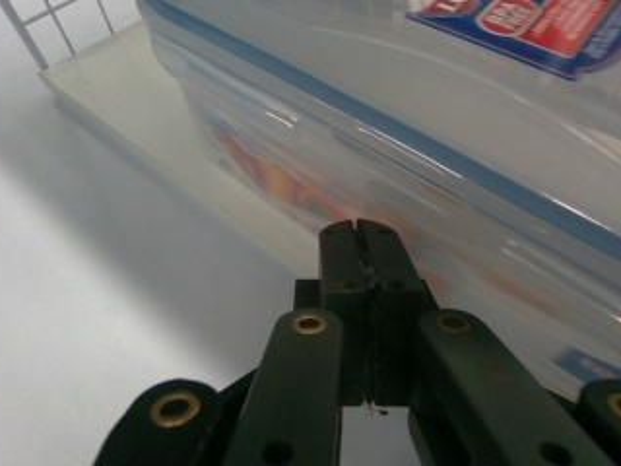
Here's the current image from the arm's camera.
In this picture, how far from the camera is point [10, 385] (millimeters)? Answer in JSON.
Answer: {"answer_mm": 143}
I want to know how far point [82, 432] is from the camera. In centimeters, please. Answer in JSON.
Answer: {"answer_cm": 13.5}
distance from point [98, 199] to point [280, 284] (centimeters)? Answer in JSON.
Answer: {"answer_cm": 9.2}
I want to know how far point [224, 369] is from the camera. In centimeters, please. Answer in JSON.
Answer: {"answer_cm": 14.5}
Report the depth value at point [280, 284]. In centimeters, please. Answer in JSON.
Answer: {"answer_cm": 16.2}
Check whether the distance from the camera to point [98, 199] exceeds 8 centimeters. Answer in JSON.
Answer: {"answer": true}
